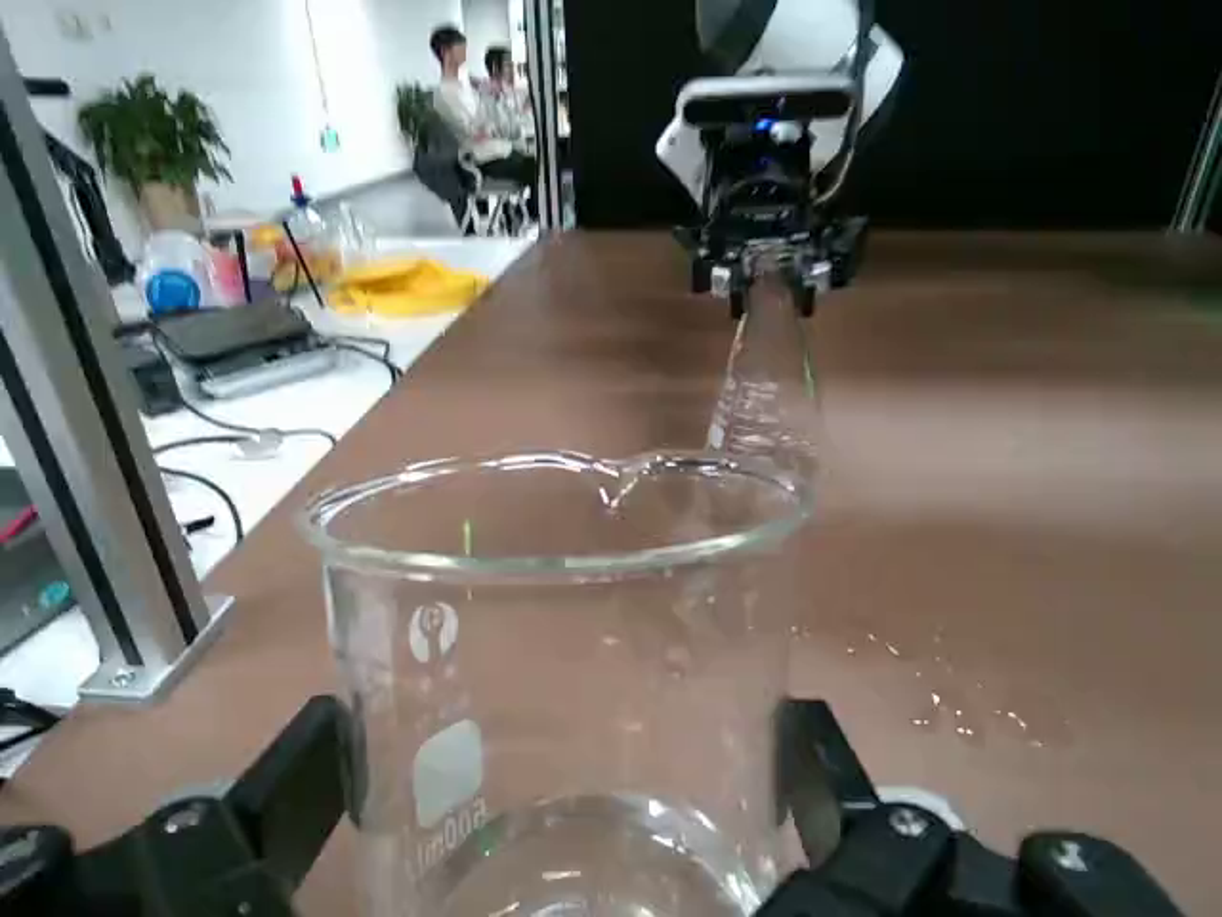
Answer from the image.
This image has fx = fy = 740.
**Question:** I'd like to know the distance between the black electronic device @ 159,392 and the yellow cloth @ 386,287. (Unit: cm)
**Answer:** approx. 39.5 centimeters

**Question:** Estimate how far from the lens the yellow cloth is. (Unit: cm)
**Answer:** approx. 104.1 centimeters

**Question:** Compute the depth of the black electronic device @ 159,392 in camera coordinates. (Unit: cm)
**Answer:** approx. 71.1 centimeters

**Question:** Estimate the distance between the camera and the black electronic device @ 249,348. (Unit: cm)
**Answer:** approx. 78.5 centimeters

